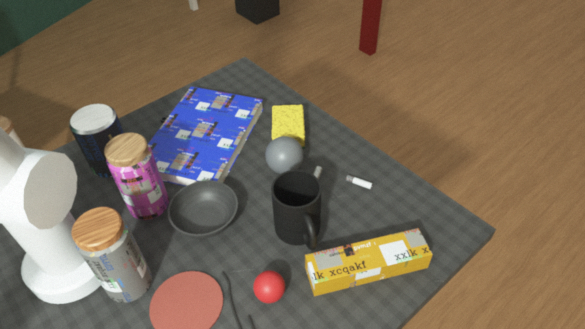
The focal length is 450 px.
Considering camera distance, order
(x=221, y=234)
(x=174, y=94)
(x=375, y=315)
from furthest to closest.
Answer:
(x=174, y=94)
(x=221, y=234)
(x=375, y=315)

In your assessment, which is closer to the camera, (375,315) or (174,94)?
(375,315)

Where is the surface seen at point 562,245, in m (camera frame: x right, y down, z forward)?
(1.019, 0.307, 1.715)

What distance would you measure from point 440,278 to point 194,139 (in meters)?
0.47

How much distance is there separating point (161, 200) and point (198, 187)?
61 millimetres

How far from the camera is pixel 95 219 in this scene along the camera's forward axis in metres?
0.55

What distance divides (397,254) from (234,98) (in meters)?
0.45

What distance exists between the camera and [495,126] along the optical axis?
2.17 metres

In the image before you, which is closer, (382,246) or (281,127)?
(382,246)

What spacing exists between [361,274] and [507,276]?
1251 mm

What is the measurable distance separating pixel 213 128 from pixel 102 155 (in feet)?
0.64

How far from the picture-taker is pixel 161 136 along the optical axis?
822 millimetres

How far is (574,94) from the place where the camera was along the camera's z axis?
2.32 meters

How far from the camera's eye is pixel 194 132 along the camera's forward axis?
0.83 m

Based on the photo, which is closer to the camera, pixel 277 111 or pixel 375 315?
pixel 375 315

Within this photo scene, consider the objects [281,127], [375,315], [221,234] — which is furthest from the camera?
[281,127]

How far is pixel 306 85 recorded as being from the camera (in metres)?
2.43

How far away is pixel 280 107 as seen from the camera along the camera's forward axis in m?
0.86

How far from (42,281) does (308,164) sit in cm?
43.9

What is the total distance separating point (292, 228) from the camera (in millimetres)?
654

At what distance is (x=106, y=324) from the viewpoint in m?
0.61

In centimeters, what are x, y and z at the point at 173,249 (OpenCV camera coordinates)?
(-17.9, 12.9, 68.6)

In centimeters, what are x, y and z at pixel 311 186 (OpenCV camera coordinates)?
(2.9, 3.2, 67.5)
